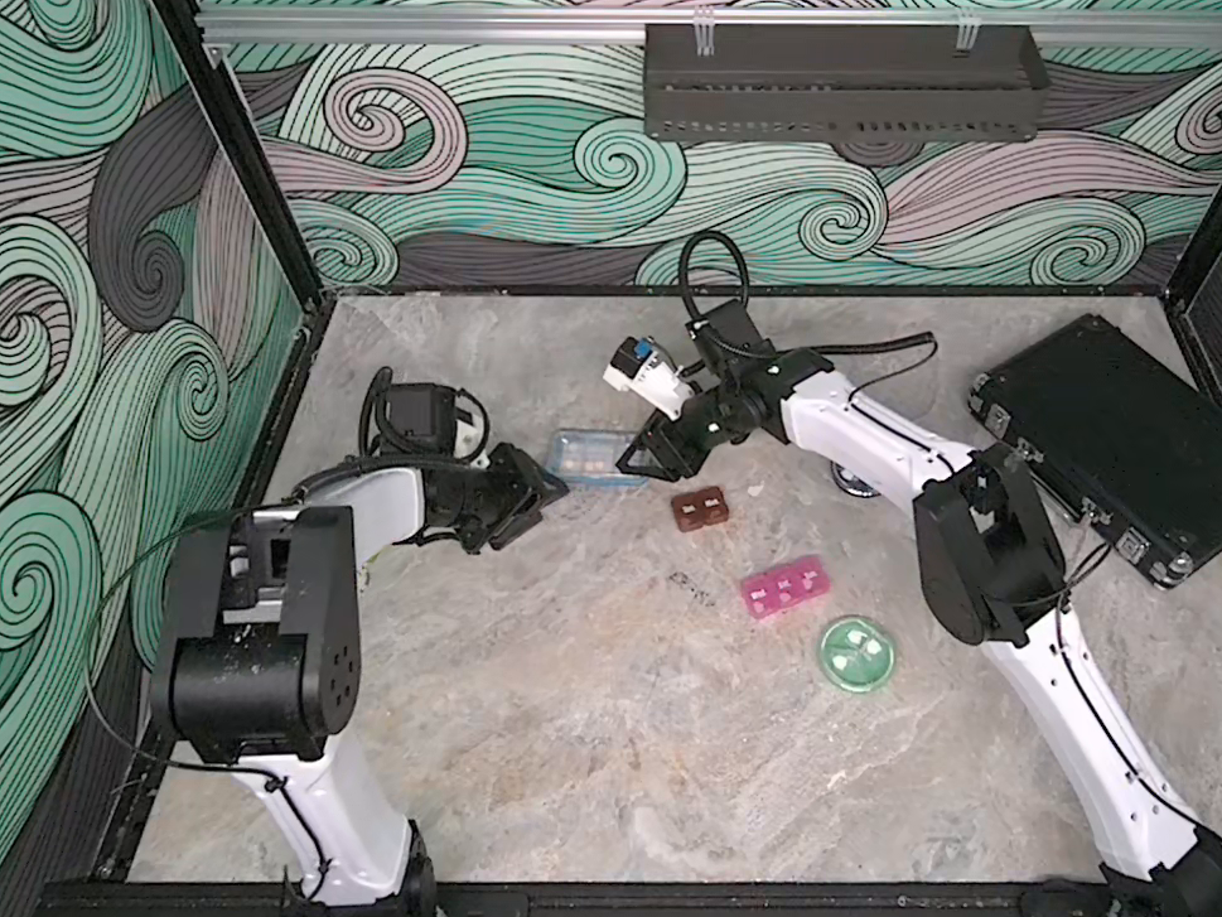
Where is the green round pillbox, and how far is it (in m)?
(856, 655), 0.898 m
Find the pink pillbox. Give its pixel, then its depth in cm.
(767, 592), 94.0 cm
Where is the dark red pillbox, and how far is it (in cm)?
(699, 507), 99.3 cm
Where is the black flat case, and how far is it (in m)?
(1163, 474), 0.997 m
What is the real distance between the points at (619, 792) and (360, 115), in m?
0.798
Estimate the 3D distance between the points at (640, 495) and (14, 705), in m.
0.584
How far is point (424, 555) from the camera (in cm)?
99.0
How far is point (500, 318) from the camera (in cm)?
121.5
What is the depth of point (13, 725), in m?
0.749
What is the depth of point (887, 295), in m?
1.257
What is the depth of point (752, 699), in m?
0.884
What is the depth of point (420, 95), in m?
1.063
